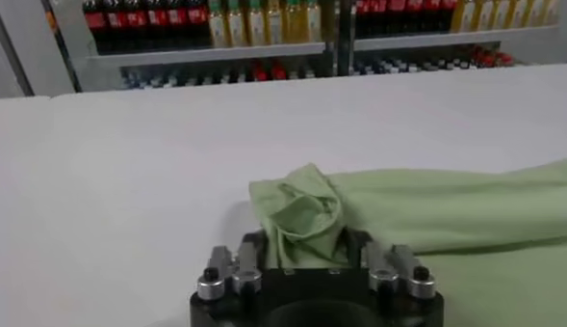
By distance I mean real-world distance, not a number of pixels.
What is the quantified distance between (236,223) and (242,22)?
1.090 m

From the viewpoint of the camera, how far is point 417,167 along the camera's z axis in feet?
1.108

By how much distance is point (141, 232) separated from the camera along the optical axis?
27.0 centimetres

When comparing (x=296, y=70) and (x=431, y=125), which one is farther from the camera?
(x=296, y=70)

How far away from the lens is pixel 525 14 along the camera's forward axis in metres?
1.279

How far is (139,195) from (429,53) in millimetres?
1583

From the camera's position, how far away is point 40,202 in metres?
0.311

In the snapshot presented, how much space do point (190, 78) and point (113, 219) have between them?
121.8 cm

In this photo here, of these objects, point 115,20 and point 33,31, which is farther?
point 33,31

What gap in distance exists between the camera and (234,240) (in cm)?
26.0

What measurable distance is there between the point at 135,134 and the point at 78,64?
3.173ft

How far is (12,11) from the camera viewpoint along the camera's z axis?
161.8 cm

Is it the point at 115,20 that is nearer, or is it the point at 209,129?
the point at 209,129

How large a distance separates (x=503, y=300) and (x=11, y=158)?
1.754ft

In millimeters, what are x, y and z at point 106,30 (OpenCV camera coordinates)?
(-647, -485, 1156)

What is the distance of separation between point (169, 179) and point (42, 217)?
115 millimetres

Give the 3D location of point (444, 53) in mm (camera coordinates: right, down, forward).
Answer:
(780, -531, 1524)

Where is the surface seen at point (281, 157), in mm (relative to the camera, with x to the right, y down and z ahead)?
(-2, -7, 366)

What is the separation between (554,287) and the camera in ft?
0.804

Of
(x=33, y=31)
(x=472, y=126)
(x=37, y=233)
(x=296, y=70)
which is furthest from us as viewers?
(x=33, y=31)

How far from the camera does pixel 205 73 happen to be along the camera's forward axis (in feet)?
4.794

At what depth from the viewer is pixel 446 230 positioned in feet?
0.889

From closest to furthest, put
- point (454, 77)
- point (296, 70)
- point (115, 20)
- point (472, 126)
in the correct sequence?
point (472, 126) → point (454, 77) → point (115, 20) → point (296, 70)
